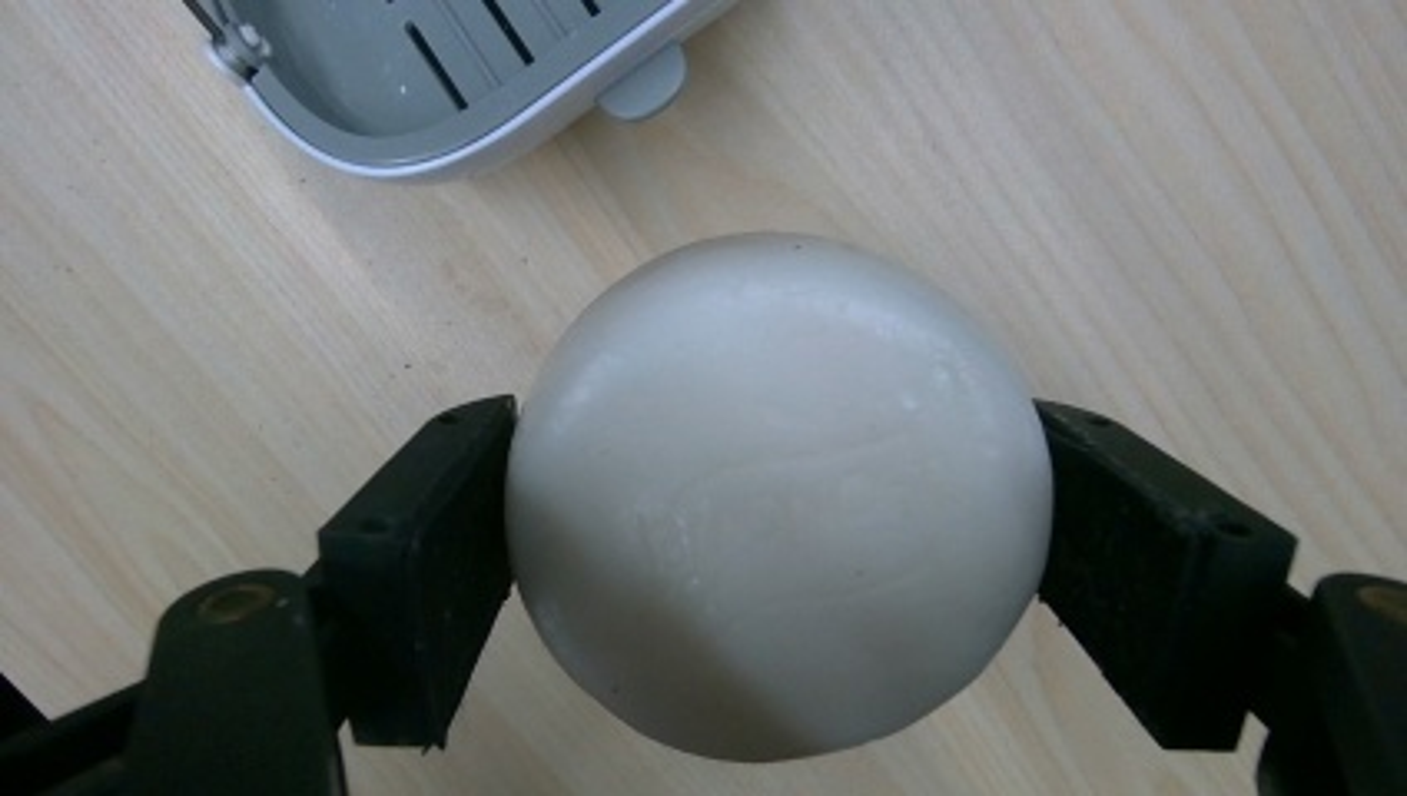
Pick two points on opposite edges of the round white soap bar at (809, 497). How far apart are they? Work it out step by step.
True size ≈ 5.8 cm
Opposite edges: (509, 497), (1050, 497)
Size in pixels = 1050 − 509 = 541 px
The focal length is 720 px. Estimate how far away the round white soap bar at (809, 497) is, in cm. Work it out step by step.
Distance from the camera = focal length × true size / size in pixels = 720 × 5.8 / 541 = 7.7 cm
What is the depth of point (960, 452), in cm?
7.1
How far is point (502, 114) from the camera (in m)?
0.147
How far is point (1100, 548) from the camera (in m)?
0.078
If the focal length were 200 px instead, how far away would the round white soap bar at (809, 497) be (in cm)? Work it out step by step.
Distance from the camera = focal length × true size / size in pixels = 200 × 5.8 / 541 = 2.1 cm
